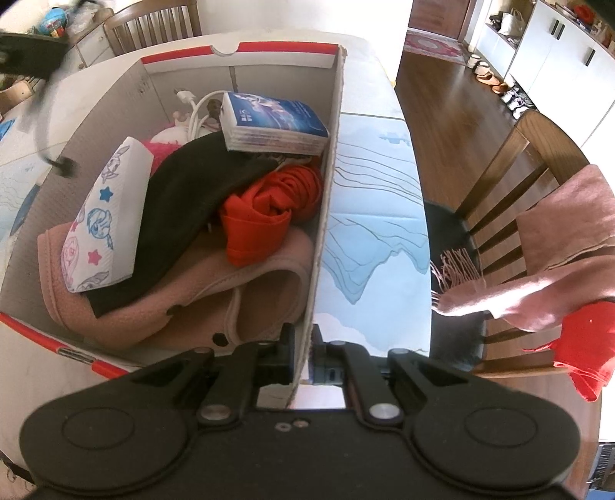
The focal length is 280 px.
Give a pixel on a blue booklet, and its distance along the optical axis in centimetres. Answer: 273,123, 17.9 cm
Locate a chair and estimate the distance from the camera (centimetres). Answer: 493,173, 47.8 cm
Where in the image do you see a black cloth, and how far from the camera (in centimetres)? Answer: 181,200, 15.4 cm
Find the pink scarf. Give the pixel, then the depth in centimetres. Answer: 538,262, 35.9 cm
